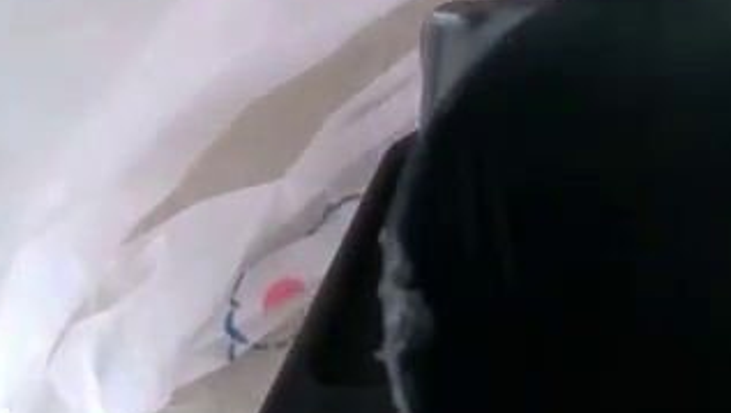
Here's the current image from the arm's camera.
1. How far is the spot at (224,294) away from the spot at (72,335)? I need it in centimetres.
3.8
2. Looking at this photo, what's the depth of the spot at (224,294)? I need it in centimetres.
21.7
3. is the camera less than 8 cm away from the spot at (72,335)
no
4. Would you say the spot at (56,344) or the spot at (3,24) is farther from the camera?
spot at (56,344)
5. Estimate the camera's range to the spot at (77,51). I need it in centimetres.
17.7
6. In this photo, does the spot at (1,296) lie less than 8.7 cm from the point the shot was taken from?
no
